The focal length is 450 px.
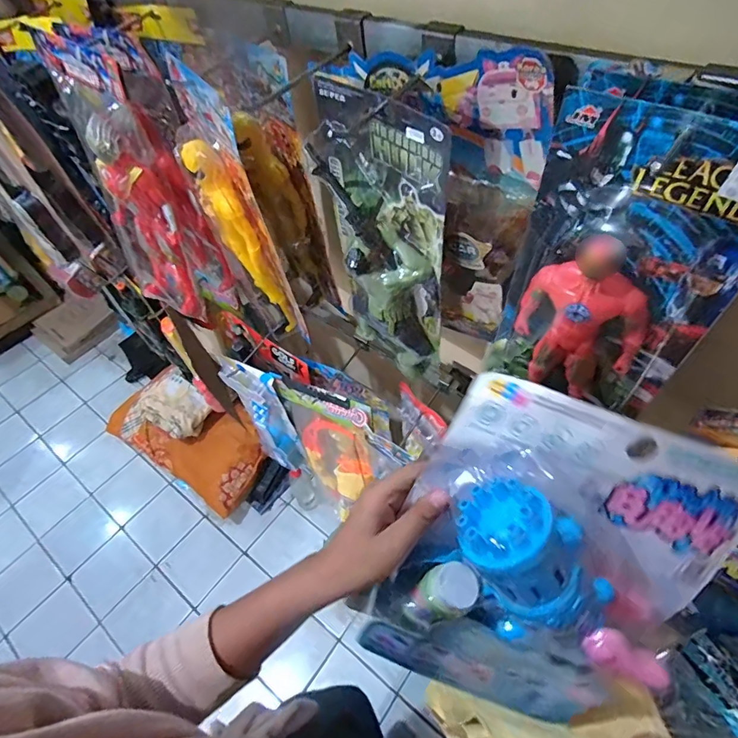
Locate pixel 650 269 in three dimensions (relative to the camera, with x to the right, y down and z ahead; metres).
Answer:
(0.201, -0.071, 0.318)

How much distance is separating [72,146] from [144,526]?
1168mm

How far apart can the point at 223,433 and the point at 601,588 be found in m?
1.321

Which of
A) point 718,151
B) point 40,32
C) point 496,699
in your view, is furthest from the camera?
point 40,32

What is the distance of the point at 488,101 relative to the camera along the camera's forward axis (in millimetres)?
363

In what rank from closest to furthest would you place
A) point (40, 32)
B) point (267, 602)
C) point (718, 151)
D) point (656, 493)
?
point (718, 151) → point (656, 493) → point (267, 602) → point (40, 32)

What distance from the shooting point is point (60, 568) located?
1389 mm

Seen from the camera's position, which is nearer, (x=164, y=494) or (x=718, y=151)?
(x=718, y=151)

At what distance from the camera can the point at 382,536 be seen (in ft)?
1.077

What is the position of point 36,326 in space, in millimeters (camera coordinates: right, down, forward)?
(-1496, -191, 2009)

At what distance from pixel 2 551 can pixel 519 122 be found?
185.9 centimetres

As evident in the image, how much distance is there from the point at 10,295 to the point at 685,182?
2394mm

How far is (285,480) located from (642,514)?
4.286 ft

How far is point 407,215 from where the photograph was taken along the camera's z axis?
0.435m

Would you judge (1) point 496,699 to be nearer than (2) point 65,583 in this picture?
Yes

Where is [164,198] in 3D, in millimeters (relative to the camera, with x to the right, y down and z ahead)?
(-291, -242, 634)

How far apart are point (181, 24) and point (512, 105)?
1.493 ft

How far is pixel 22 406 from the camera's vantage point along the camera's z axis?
5.942 feet

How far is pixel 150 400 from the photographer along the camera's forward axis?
4.881 feet

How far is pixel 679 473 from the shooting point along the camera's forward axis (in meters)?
0.293

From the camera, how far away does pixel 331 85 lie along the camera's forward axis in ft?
1.277

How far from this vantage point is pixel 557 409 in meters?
0.281

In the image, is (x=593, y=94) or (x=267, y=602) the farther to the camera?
(x=267, y=602)
